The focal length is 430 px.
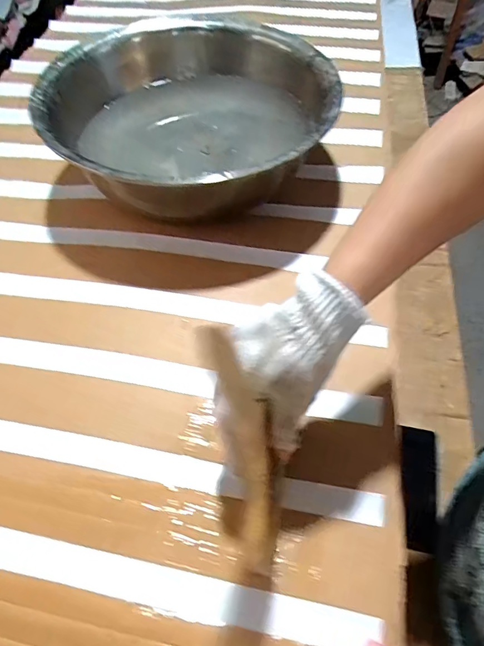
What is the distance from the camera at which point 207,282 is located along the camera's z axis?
0.48 meters

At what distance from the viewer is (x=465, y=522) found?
42.6cm

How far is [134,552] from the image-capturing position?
0.34 m

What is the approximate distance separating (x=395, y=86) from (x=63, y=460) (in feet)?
4.02

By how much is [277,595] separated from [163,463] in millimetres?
137

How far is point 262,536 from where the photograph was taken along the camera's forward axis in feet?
0.90

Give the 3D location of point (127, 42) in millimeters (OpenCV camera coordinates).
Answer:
(-154, -376, 573)

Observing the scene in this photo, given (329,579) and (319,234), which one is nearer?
(329,579)

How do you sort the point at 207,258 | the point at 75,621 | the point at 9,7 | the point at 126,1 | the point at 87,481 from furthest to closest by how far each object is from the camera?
the point at 9,7, the point at 126,1, the point at 207,258, the point at 87,481, the point at 75,621

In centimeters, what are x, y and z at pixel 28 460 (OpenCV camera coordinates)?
(-19.0, 12.2, 38.0)

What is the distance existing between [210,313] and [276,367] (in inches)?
7.33

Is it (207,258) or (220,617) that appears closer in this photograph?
(220,617)

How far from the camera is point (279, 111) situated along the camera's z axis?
23.82 inches

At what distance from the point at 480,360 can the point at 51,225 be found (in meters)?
1.39

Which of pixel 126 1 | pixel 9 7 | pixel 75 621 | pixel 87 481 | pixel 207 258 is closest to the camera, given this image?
pixel 75 621

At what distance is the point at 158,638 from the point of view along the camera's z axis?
304 millimetres

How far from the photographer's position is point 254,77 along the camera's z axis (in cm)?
63.6

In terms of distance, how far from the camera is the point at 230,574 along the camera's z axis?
329mm

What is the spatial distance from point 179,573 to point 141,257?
33.2cm

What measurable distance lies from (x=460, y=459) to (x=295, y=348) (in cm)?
46.6

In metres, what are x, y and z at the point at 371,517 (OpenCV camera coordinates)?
(0.105, 0.158, 0.347)

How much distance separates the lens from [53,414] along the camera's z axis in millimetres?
401

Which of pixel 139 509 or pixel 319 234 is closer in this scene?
pixel 139 509
